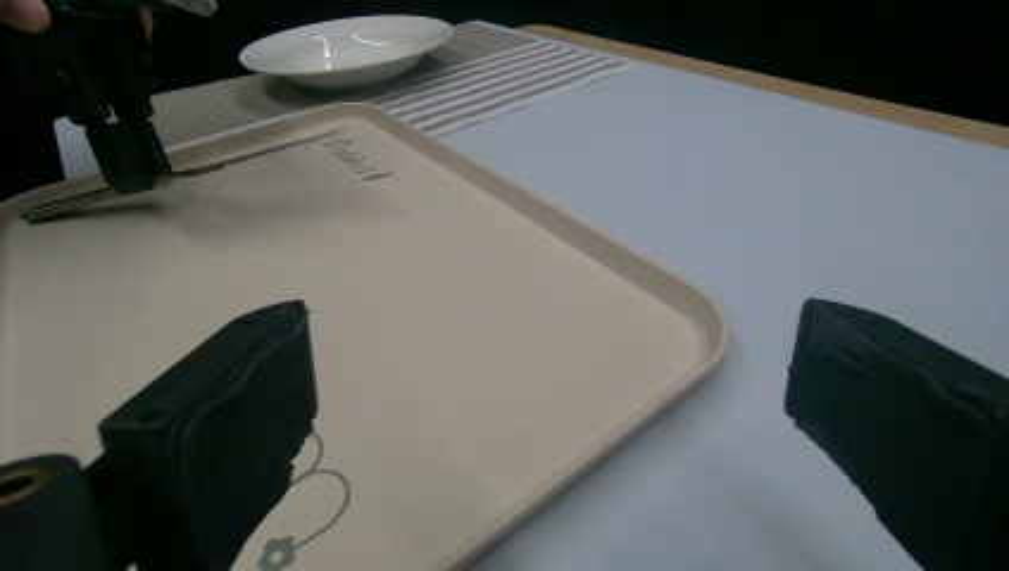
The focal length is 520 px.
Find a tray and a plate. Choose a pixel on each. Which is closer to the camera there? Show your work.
Tray: pixel (510, 339), depth ~ 22.5 cm
Plate: pixel (339, 53), depth ~ 56.6 cm
Comparison: 22.5 < 56.6
Answer: tray
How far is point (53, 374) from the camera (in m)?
0.226
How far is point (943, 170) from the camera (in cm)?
32.1
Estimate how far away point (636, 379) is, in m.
0.202
